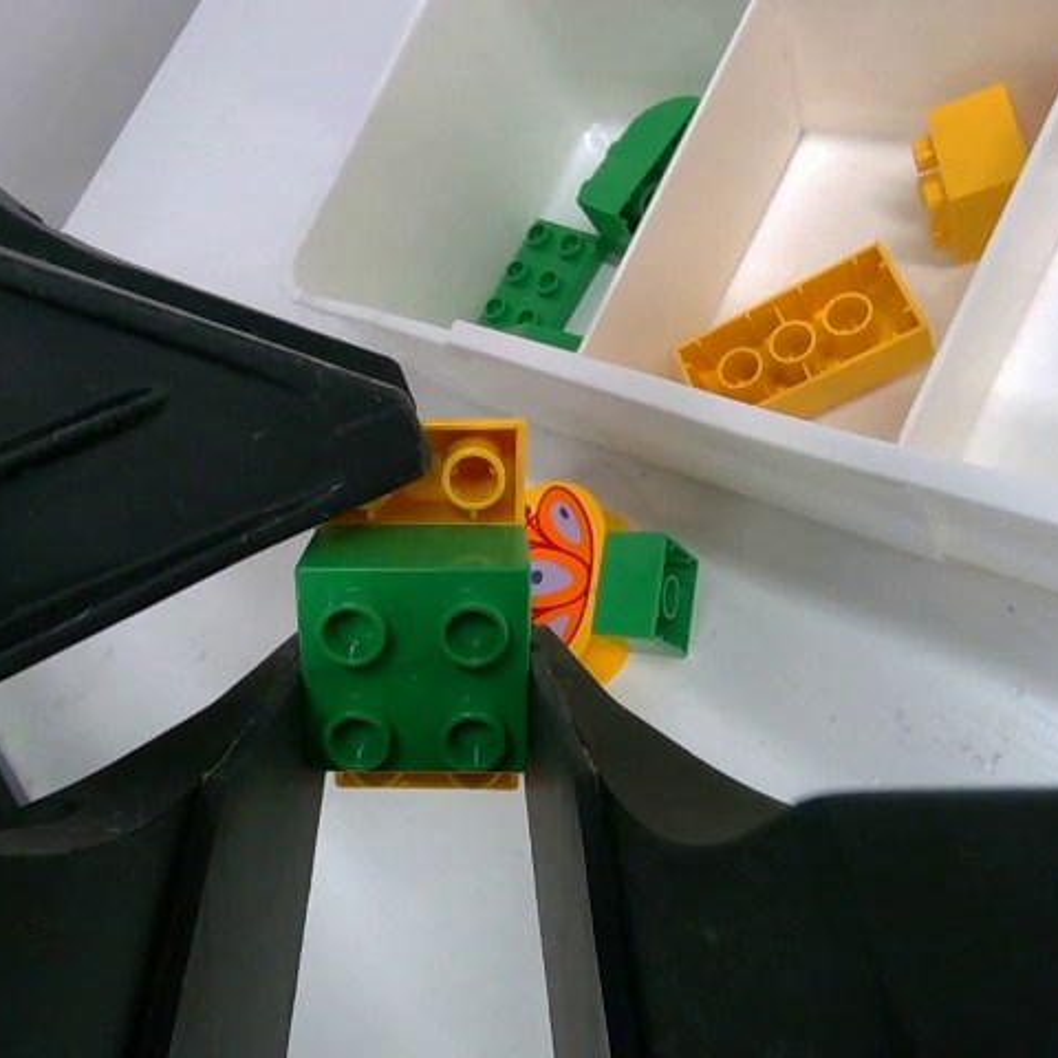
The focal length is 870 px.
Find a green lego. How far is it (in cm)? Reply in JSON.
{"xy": [415, 611], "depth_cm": 11.8}
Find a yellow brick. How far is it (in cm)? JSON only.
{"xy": [836, 336], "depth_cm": 24.2}
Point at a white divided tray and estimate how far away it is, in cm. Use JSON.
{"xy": [1028, 386], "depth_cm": 23.4}
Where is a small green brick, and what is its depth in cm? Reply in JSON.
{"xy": [556, 263], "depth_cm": 32.1}
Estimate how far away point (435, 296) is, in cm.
31.9
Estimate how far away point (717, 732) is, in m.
0.256
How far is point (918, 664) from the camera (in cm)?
23.3
